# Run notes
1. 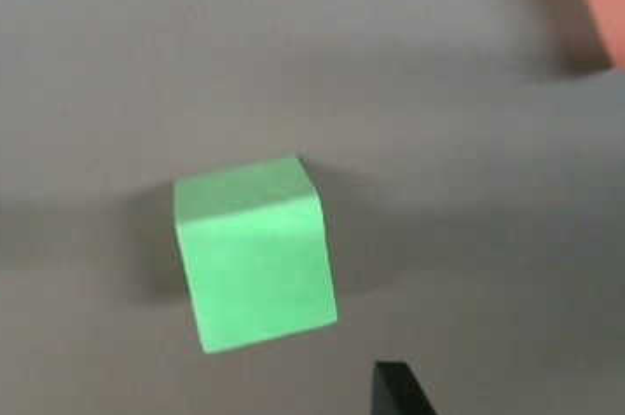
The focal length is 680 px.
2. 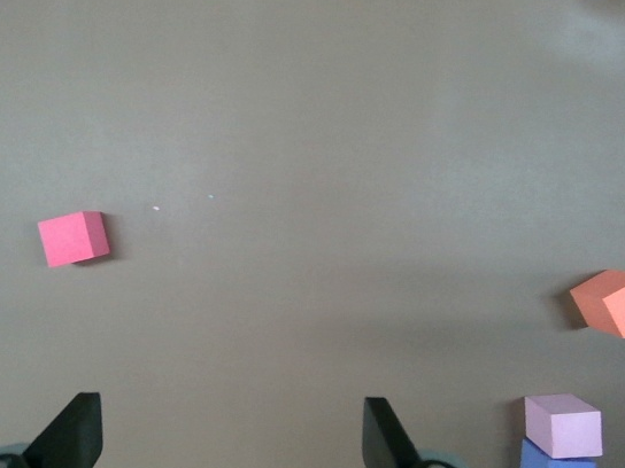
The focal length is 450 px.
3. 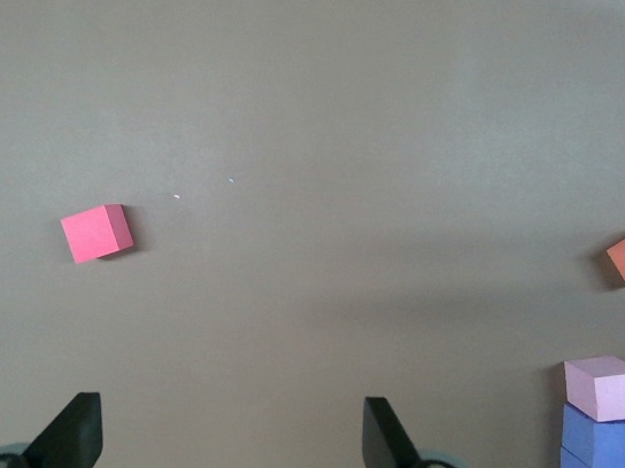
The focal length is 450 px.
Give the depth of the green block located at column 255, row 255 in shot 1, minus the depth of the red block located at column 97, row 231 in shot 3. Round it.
-0.28 meters
